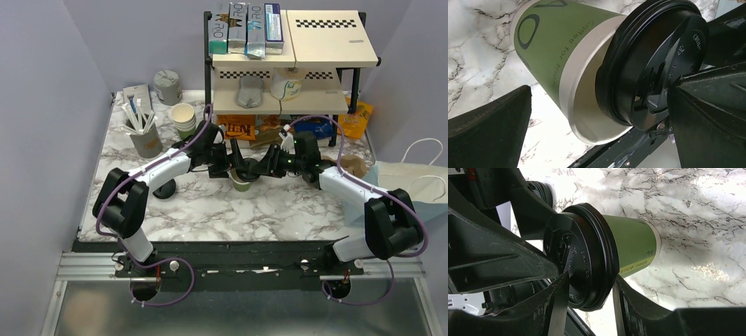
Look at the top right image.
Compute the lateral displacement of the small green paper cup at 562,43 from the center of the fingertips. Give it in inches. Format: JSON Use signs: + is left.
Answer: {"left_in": 0.9}
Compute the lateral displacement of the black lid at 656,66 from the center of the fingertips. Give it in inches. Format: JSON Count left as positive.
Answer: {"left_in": -1.3}
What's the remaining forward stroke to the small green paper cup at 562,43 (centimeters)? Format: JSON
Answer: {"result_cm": 2.0}
